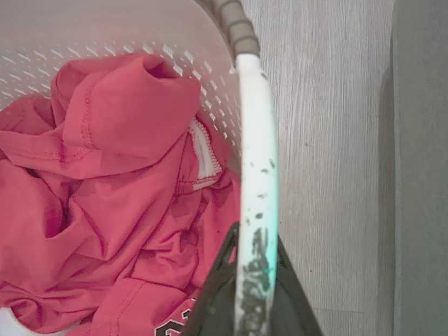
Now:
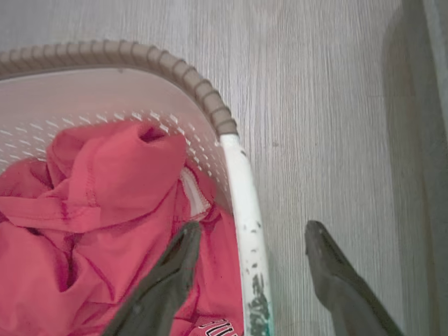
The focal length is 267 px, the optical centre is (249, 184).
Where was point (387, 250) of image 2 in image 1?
[370, 213]
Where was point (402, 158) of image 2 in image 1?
[386, 158]
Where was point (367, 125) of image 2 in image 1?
[365, 135]
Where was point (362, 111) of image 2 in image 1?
[363, 126]
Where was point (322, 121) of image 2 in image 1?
[337, 130]
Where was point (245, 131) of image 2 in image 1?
[287, 134]
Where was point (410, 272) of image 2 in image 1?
[383, 227]
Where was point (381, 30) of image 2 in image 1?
[381, 71]
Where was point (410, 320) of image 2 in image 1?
[381, 255]
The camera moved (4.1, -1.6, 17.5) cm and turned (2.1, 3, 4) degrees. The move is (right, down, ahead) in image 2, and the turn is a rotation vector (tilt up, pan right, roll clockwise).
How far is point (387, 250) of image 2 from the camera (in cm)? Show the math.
Same point in image 1: (370, 213)
Lens distortion: small
Corrected for the turn = (370, 213) rotated by (-2.1, -3, -4) degrees = (356, 214)
Parallax in y = 214 − 250 = -36 px
Pixels from centre = 214 − 184 = 30 px
Depth = (focal length × move down − pixels from centre × move ahead) ÷ parallax = (267 × (-1.6) − 30 × 17.5) ÷ (-36) = (-427.2 − 525) ÷ (-36) = -952.2 ÷ (-36) = 26.5 cm
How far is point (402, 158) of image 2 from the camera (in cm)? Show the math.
Same point in image 1: (386, 158)
Lens distortion: small
Corrected for the turn = (386, 158) rotated by (-2.1, -3, -4) degrees = (367, 160)
Parallax in x = 367 − 402 = -35 px
Pixels from centre = 367 − 249 = 118 px
Depth = (focal length × move right − pixels from centre × move ahead) ÷ parallax = (267 × 4.1 − 118 × 17.5) ÷ (-35) = (1094.7 − 2065) ÷ (-35) = -970.3 ÷ (-35) = 27.7 cm
